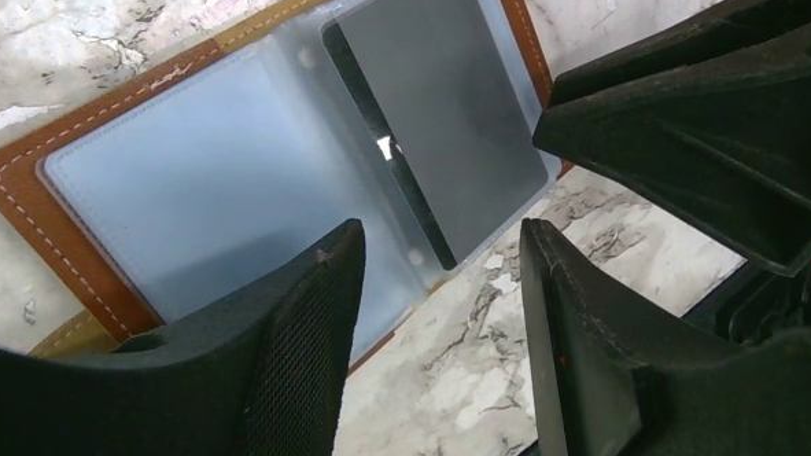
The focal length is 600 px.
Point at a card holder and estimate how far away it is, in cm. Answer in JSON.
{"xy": [172, 187], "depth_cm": 14.3}
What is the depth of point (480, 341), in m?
0.221
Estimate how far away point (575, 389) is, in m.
0.076
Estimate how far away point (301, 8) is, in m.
0.163
